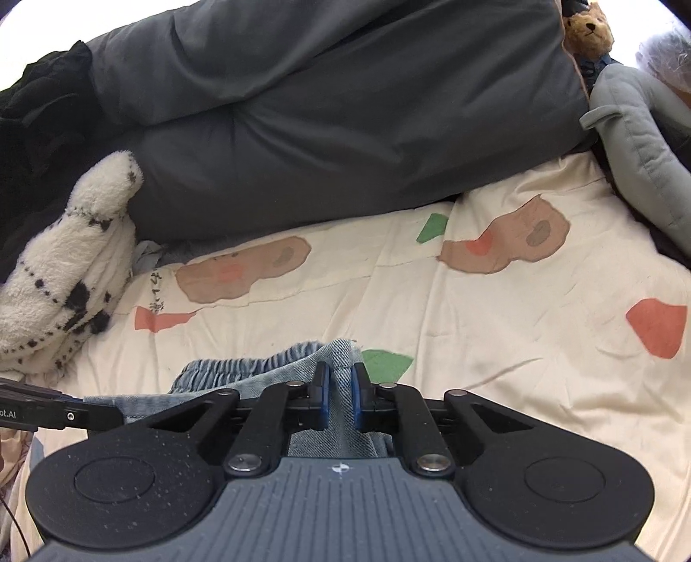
The z-distance from the camera to the spot at (301, 131) is 33.8 cm.
In this photo, of the spot at (226, 201) and the spot at (367, 260), the more distant one is the spot at (226, 201).
Of the spot at (484, 145) and the spot at (541, 333), the camera is farther from the spot at (484, 145).
The range from the camera to the spot at (237, 273) is 38.5 cm.
